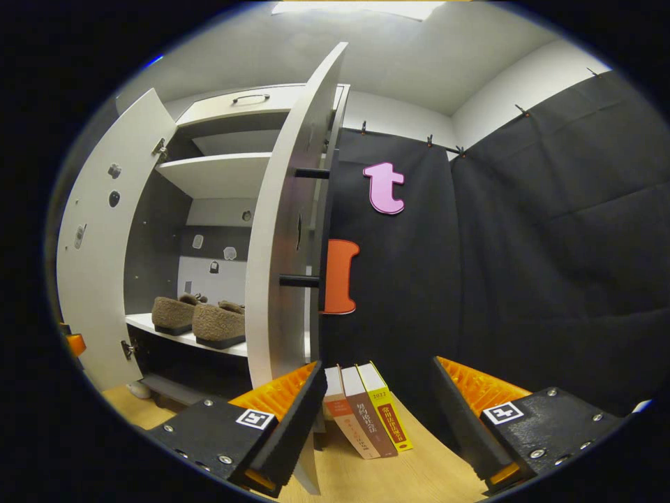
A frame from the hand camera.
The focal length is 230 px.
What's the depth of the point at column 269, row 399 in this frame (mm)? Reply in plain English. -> Close to 92 millimeters.
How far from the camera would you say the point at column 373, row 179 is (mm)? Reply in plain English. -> Estimated at 923 millimeters.
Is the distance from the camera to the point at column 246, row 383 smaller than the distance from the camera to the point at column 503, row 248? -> Yes.
